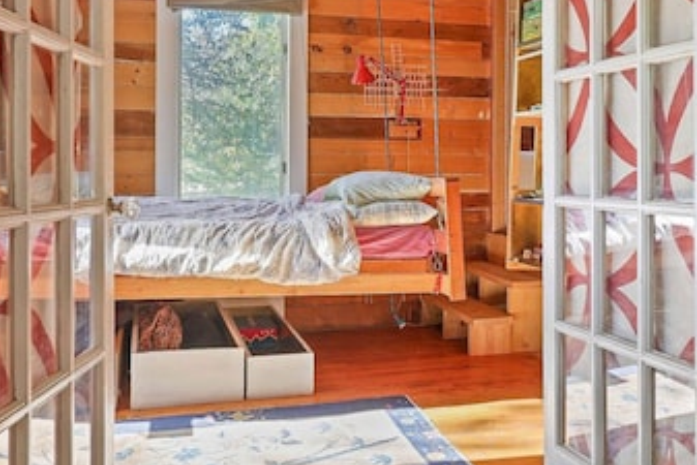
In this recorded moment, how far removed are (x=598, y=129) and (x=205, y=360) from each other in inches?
83.0

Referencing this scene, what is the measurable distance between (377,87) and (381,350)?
71.1 inches

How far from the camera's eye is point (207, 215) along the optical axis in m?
3.81

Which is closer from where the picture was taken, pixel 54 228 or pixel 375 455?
pixel 54 228

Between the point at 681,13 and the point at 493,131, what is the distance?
3.65 meters

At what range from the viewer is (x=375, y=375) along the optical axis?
151 inches

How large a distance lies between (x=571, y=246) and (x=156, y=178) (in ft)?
10.9

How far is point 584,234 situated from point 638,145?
34cm

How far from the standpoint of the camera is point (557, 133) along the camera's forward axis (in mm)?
2111

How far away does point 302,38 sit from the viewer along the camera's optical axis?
4.97 metres

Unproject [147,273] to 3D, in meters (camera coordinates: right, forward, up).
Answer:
(-0.86, 3.41, -0.17)

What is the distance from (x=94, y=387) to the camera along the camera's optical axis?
1.78m

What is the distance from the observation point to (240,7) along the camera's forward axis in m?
4.85

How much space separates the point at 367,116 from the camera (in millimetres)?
5148

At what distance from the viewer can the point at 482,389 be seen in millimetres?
3514

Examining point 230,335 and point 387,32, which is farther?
point 387,32

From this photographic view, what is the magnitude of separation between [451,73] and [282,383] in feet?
8.86

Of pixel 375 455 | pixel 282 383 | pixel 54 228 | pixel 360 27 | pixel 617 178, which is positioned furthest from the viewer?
pixel 360 27

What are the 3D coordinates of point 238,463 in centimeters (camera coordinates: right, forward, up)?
(-37, 270, -78)

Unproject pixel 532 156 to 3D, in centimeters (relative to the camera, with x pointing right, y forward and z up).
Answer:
(109, 443, 45)

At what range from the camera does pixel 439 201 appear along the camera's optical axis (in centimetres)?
360

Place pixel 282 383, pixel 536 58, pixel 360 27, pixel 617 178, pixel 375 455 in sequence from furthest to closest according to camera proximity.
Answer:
1. pixel 360 27
2. pixel 536 58
3. pixel 282 383
4. pixel 375 455
5. pixel 617 178

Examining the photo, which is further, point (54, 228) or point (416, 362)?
point (416, 362)
